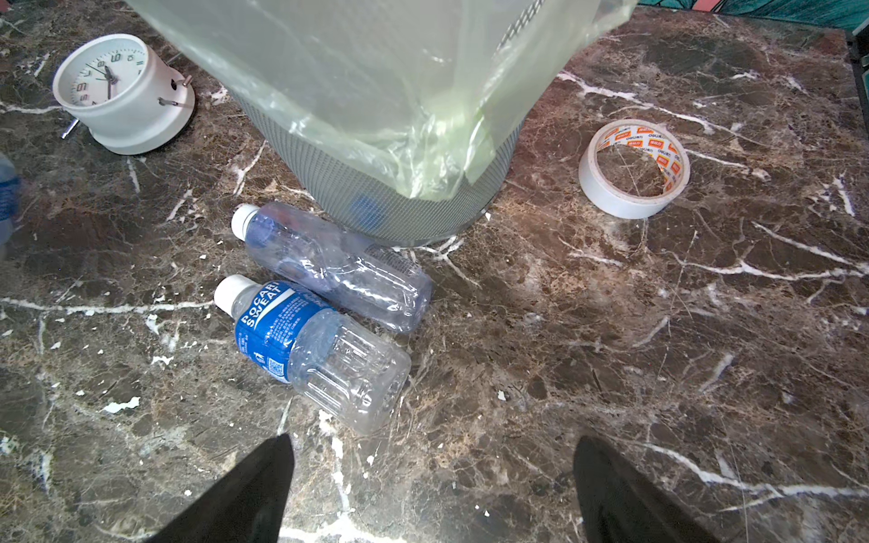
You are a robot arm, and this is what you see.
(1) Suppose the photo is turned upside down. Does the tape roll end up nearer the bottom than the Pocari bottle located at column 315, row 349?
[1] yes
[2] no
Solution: 1
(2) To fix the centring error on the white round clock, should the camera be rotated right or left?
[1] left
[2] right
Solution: 1
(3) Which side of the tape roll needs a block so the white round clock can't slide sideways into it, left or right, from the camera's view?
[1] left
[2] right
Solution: 1
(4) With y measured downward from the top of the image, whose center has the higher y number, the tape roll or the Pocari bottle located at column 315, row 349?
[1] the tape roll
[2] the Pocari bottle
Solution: 2
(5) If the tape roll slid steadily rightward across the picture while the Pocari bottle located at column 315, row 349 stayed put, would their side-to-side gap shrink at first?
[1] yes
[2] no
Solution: 2
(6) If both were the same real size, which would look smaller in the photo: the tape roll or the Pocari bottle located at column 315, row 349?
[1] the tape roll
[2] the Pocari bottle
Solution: 1
